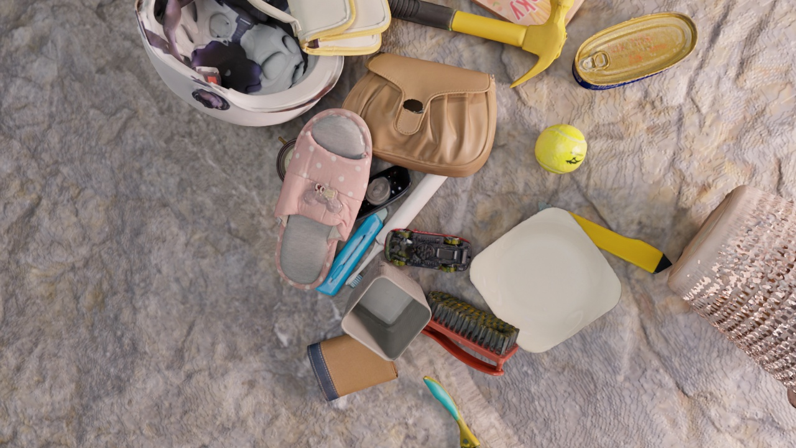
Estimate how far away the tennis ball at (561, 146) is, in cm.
74.8
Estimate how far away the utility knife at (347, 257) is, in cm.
83.1
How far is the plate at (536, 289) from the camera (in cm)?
77.7
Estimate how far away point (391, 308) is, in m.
0.726
